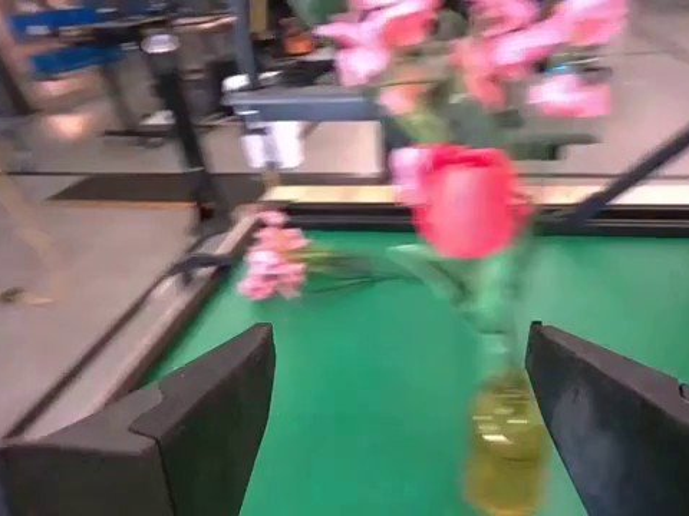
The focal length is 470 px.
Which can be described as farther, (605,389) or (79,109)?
(79,109)

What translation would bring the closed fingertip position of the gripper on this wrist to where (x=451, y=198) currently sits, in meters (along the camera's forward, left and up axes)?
(0.057, -0.024, 0.041)

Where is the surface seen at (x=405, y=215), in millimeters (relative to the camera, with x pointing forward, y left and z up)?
(754, -100, 69)

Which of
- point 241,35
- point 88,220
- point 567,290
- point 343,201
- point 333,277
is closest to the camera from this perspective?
point 567,290

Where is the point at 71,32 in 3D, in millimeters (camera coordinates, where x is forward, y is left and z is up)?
(3794, 2190, 1814)

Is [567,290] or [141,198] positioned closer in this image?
[567,290]

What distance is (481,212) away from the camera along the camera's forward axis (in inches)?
6.43

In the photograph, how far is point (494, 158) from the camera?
15.6 cm

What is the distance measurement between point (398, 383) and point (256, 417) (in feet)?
1.32

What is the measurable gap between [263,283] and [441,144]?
41.7 centimetres

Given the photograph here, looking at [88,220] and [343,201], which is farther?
[88,220]

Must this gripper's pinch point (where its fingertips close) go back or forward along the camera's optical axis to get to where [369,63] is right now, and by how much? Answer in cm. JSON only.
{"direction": "forward", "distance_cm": 13.2}

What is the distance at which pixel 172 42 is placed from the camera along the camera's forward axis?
2149mm

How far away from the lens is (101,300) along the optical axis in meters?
2.15

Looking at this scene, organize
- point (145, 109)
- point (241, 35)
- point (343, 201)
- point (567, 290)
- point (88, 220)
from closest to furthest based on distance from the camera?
point (567, 290)
point (343, 201)
point (241, 35)
point (88, 220)
point (145, 109)

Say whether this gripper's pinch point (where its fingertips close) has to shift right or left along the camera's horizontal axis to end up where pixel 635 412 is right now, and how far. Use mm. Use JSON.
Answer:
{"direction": "right", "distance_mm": 30}

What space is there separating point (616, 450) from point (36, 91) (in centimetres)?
559.7

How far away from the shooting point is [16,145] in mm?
3772

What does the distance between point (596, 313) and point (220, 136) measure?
3.81 metres

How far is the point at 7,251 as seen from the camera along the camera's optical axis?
2.64 metres

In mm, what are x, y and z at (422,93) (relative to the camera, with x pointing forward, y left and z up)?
(249, -42, 88)

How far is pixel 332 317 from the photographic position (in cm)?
58.0

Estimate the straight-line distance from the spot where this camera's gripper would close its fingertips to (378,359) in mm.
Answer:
412

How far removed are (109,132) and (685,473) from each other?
4.70m

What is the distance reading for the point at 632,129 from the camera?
301.9 centimetres

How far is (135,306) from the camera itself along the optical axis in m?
2.07

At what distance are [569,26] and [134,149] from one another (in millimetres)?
4146
